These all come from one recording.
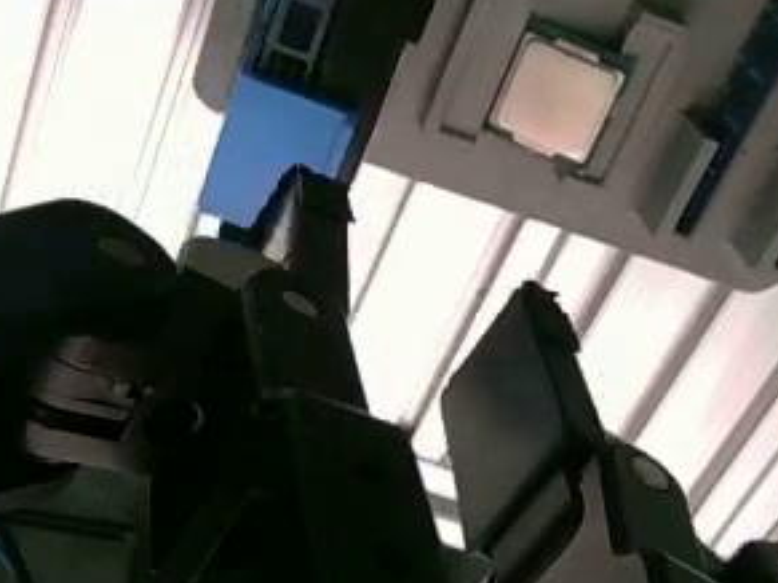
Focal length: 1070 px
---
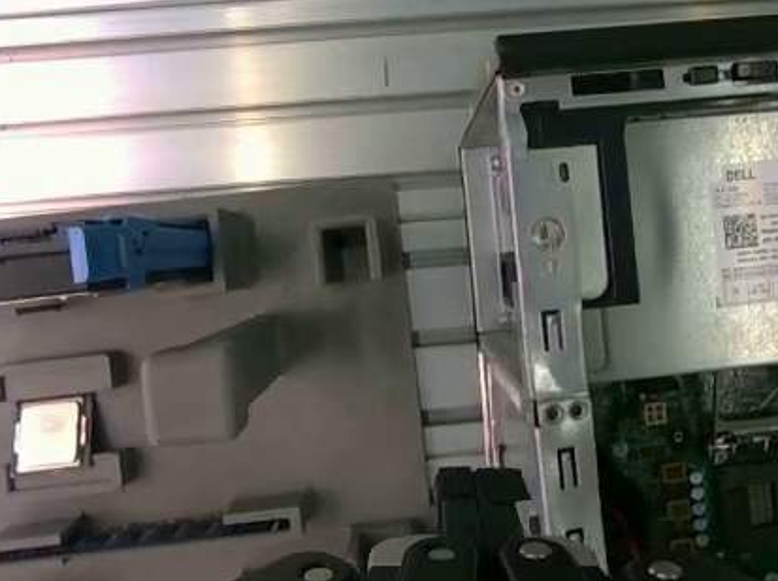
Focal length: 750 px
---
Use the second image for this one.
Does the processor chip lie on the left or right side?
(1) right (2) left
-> 2
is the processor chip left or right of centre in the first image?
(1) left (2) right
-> 2
